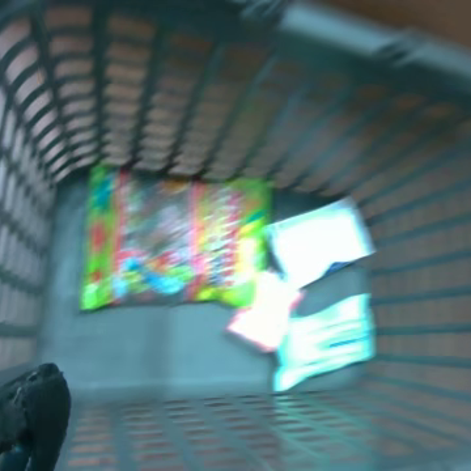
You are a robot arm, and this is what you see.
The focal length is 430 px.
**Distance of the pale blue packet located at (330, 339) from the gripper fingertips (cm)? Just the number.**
37.7

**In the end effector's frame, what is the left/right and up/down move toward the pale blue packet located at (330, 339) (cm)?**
right: 4.5, down: 23.1

